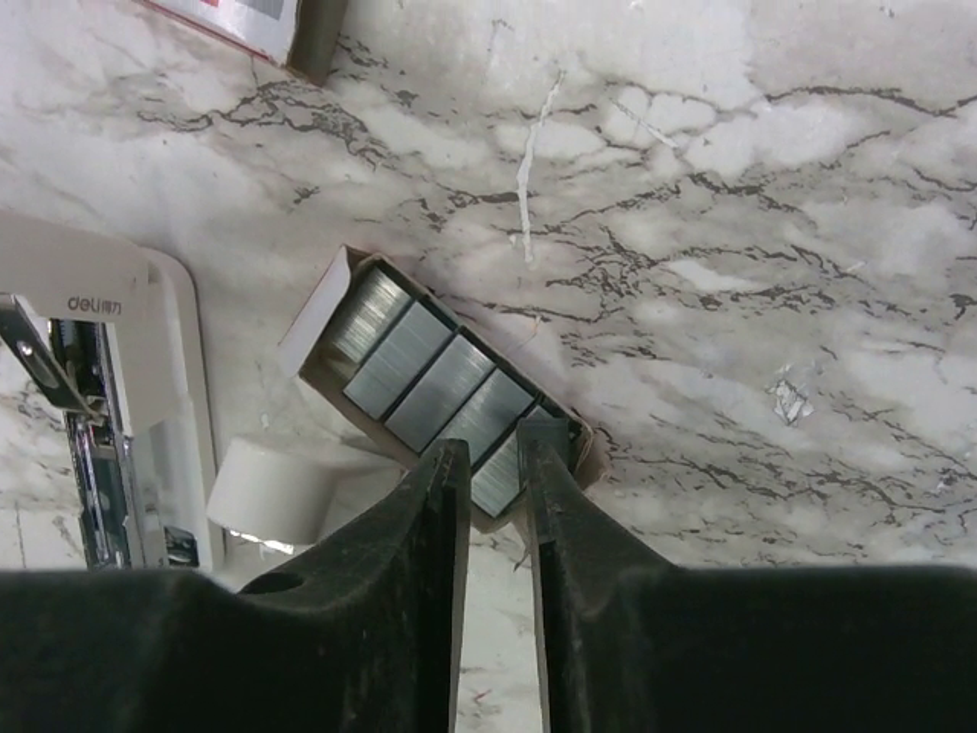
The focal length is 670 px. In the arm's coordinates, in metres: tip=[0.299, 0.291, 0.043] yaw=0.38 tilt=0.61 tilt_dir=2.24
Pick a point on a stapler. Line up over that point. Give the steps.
Stapler: at (113, 365)
Where the gripper would land: (517, 419)
Offset right in the image: about -0.096 m
Offset up in the image: about 0.017 m
Image right, in the arm's axes = (cos(yaw), sin(yaw)) = (cos(0.38), sin(0.38)) = (0.929, 0.371)
Image up, in the arm's axes = (-sin(yaw), cos(yaw)) = (-0.371, 0.929)
Move = offset right * image right + offset up * image up = -0.096 * (0.929, 0.371) + 0.017 * (-0.371, 0.929) = (-0.095, -0.020) m
Goal = tip + move = (0.299, 0.291) + (-0.095, -0.020) = (0.204, 0.271) m
Distance to move = sqrt((-0.095)^2 + (-0.020)^2) = 0.097 m
Lined up to begin with (within 0.02 m)? 0.097 >= 0.02, so no
